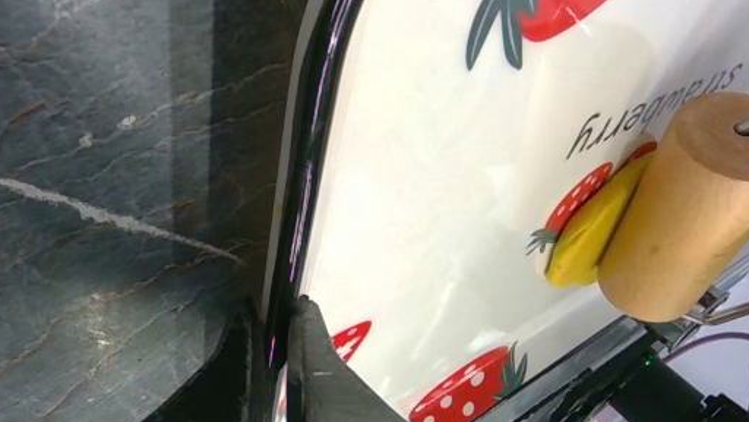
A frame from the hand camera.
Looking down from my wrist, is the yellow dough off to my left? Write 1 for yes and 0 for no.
0
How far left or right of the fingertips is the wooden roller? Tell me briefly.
Roughly 13.7 cm to the right.
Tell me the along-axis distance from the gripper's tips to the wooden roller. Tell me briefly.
Around 5.7 cm to go.
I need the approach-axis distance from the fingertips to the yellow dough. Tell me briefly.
The yellow dough is 7.3 cm ahead.
